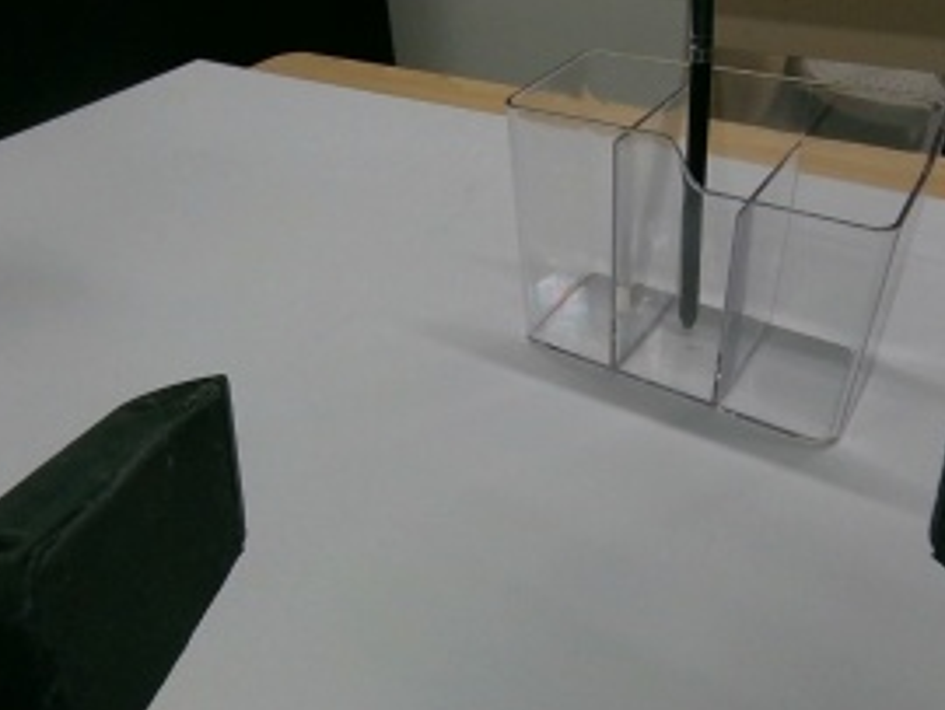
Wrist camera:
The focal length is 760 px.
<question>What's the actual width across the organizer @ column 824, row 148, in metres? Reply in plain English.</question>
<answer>Roughly 0.127 metres.</answer>
